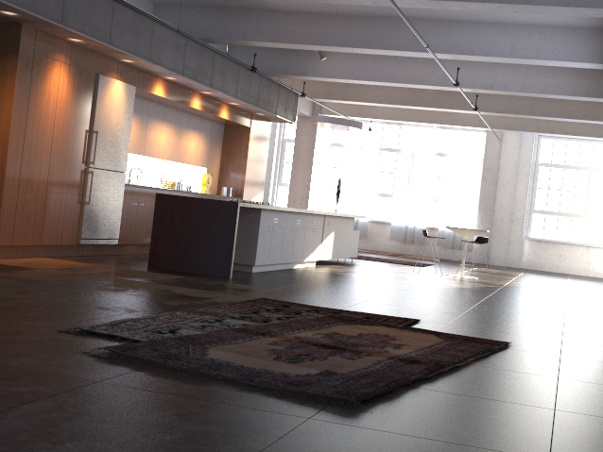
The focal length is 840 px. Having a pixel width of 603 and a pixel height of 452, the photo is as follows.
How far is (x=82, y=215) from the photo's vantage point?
11.4 metres

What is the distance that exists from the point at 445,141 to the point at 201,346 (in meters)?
19.1

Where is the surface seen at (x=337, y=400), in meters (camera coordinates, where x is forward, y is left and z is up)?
(4.34, -0.19, -0.90)

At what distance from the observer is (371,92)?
1843 centimetres

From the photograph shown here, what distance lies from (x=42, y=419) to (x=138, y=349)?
60.9 inches

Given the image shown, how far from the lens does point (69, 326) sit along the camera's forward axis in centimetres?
580

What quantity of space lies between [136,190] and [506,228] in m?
13.0

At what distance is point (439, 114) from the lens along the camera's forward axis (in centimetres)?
2081

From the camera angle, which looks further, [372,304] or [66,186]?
[66,186]

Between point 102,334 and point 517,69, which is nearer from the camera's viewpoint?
point 102,334

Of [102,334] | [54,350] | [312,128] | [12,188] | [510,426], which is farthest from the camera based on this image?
[312,128]

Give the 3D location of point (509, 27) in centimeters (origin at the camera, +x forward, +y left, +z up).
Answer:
(1184, -300, 287)

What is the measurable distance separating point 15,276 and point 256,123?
8.86 meters

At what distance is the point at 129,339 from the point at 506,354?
2922mm

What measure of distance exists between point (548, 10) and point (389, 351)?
16.5ft

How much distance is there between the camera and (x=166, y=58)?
1205 centimetres

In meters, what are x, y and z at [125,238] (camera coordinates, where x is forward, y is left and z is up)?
(12.53, 2.56, -0.18)

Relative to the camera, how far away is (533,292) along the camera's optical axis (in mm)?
13693

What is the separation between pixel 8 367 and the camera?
14.4ft

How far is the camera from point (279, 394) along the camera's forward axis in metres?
4.34

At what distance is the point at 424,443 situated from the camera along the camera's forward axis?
3.65 meters

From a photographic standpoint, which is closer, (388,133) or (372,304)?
(372,304)

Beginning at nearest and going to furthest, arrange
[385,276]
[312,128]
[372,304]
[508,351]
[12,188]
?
1. [508,351]
2. [372,304]
3. [12,188]
4. [385,276]
5. [312,128]
